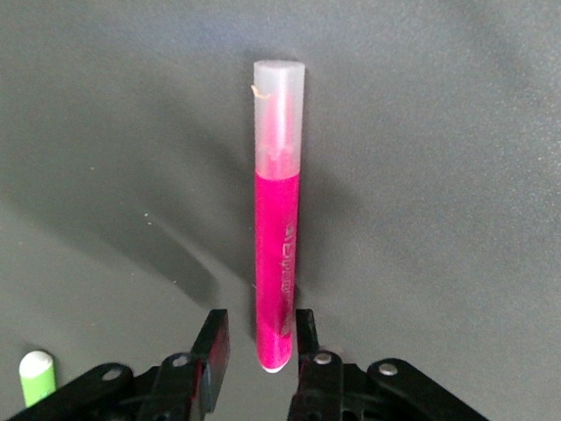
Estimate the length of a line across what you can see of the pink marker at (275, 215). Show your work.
Physical size ~ 1.6 cm
Edges: (255, 215), (298, 217)
Apparent size = sqrt((298 - 255)**2 + (217 - 215)**2) = 43 px
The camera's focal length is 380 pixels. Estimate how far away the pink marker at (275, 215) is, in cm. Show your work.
Depth = focal length * physical size / apparent size = 380 * 1.6 / 43 = 14.1 cm
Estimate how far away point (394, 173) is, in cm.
13.1
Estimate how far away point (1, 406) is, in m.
0.26
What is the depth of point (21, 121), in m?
0.15
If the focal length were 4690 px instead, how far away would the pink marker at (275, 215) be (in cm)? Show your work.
Depth = focal length * physical size / apparent size = 4690 * 1.6 / 43 = 174.5 cm
